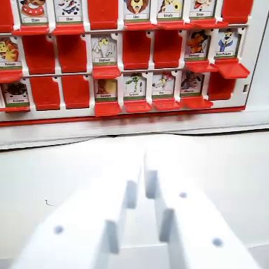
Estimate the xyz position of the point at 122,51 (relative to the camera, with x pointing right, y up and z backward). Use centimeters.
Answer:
(-1.3, 8.5, -25.5)

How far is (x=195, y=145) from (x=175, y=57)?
0.110 meters

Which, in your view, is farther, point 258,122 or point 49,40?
point 258,122

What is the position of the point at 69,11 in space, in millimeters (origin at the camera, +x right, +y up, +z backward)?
(-61, 115, -230)

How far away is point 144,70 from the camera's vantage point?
0.265 m

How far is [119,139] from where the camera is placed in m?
0.303

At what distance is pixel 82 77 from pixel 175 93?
106mm

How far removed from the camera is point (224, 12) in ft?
0.829

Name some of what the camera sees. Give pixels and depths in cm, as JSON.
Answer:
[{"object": "red game board", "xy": [99, 1], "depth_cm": 22.7}, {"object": "desk", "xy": [27, 179], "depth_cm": 27.3}]

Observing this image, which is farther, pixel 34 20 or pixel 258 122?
pixel 258 122

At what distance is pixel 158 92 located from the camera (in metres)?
0.290

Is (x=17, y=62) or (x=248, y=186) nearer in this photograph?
(x=17, y=62)

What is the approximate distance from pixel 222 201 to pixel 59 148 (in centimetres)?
19.6

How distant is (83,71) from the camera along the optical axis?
256 millimetres

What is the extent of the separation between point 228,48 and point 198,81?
0.044m

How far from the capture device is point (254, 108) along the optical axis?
32.2cm

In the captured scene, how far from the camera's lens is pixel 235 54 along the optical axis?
0.922 ft

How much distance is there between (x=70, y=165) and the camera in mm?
285
